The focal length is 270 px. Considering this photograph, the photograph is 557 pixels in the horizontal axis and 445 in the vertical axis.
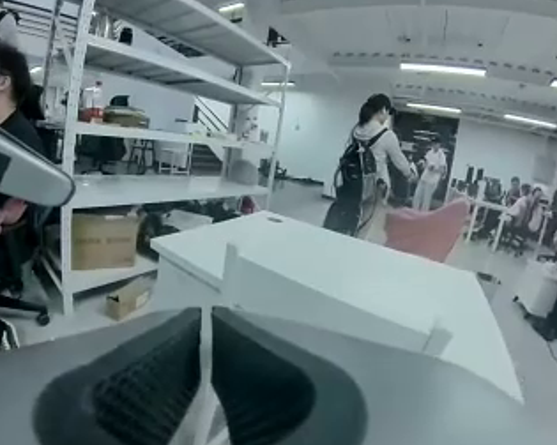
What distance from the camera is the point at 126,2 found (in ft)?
3.712

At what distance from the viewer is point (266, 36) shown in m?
2.662

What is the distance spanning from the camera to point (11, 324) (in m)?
0.908

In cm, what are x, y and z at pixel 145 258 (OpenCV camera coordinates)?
(-84.9, 26.2, 159.9)

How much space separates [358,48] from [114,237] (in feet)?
15.675

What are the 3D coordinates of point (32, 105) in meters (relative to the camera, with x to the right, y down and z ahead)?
(-1.071, -0.501, 0.772)

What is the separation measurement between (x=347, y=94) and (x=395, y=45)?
2.038 meters

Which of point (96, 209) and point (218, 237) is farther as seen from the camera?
point (96, 209)

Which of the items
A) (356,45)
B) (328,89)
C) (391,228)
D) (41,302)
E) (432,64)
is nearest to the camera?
(41,302)

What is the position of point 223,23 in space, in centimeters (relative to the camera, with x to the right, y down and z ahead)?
(-31.9, -139.2, 152.3)

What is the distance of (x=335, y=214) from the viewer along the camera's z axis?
2262mm

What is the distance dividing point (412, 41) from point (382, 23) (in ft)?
2.255

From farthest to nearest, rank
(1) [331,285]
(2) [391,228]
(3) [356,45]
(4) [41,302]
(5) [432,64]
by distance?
(3) [356,45], (5) [432,64], (2) [391,228], (4) [41,302], (1) [331,285]

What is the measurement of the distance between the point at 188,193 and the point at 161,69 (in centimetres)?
87.3

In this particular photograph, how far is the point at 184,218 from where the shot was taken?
1.962m

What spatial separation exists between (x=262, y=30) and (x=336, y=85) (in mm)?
3608

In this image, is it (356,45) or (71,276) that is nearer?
(71,276)

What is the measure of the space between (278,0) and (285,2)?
0.312 feet

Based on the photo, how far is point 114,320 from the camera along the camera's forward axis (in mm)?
1262

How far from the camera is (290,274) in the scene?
0.662 meters

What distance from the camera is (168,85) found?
190.0cm

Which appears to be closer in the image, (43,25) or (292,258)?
(292,258)

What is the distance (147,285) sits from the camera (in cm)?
148.3
